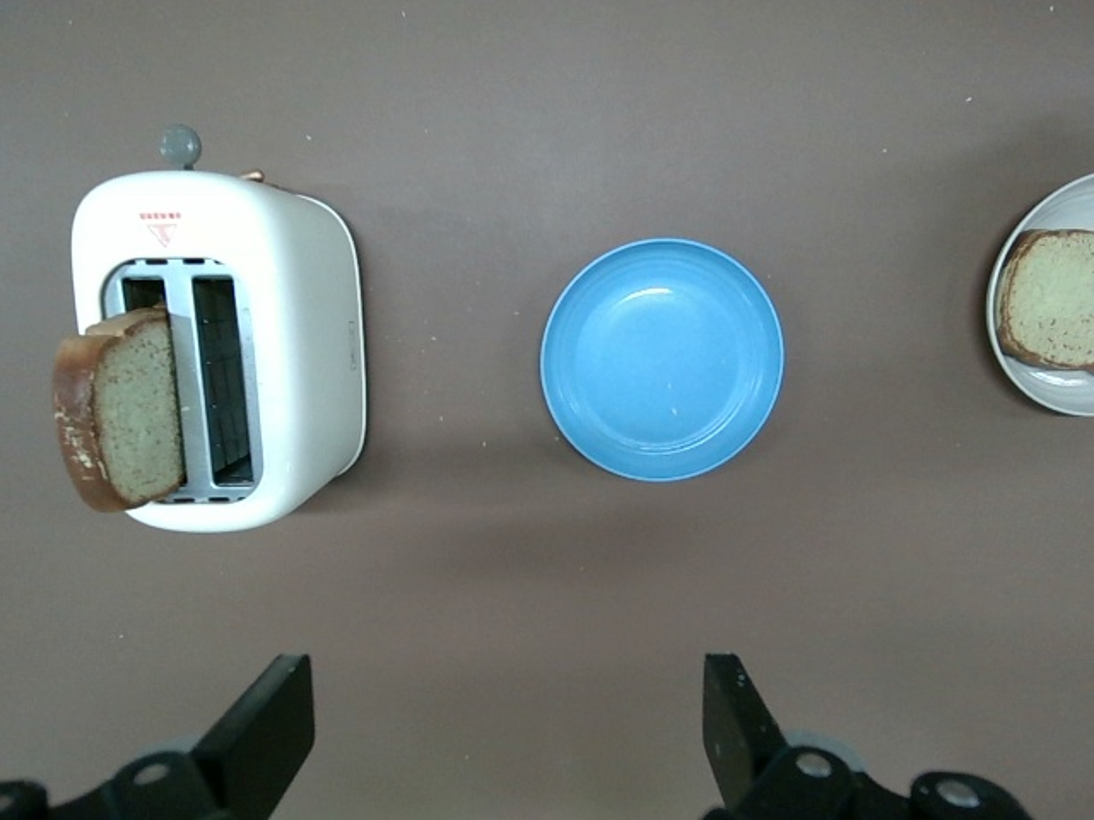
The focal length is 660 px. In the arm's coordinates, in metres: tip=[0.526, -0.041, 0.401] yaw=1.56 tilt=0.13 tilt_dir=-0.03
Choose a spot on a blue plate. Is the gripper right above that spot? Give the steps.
Blue plate: pixel (662, 337)
Where the gripper would land: (541, 387)
Gap right in the picture ≈ 0.102 m
Gap up in the picture ≈ 0.041 m
Picture right, in the arm's axes = (cos(yaw), sin(yaw)) = (cos(1.56), sin(1.56)) = (0.011, 1.000)
Picture up, in the arm's axes = (-sin(yaw), cos(yaw)) = (-1.000, 0.011)
Move = gap right × picture right + gap up × picture up = 0.102 × (0.011, 1.000) + 0.041 × (-1.000, 0.011) = (-0.040, 0.102) m
New position = tip + move = (0.526, -0.041) + (-0.040, 0.102) = (0.486, 0.061) m
Distance to move = √((-0.040)² + 0.102²) = 0.110 m
Lined up (within 0.02 m)? 0.110 ≥ 0.02, so no
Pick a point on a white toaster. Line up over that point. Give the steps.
White toaster: pixel (248, 260)
Where the gripper would land: (541, 387)
Gap right in the picture ≈ -0.166 m
Gap up in the picture ≈ 0.105 m
Picture right, in the arm's axes = (cos(yaw), sin(yaw)) = (cos(1.56), sin(1.56)) = (0.011, 1.000)
Picture up, in the arm's axes = (-sin(yaw), cos(yaw)) = (-1.000, 0.011)
Move = gap right × picture right + gap up × picture up = -0.166 × (0.011, 1.000) + 0.105 × (-1.000, 0.011) = (-0.107, -0.165) m
New position = tip + move = (0.526, -0.041) + (-0.107, -0.165) = (0.419, -0.206) m
Distance to move = √((-0.107)² + (-0.165)²) = 0.197 m
Lined up already (within 0.02 m)? 0.197 ≥ 0.02, so no
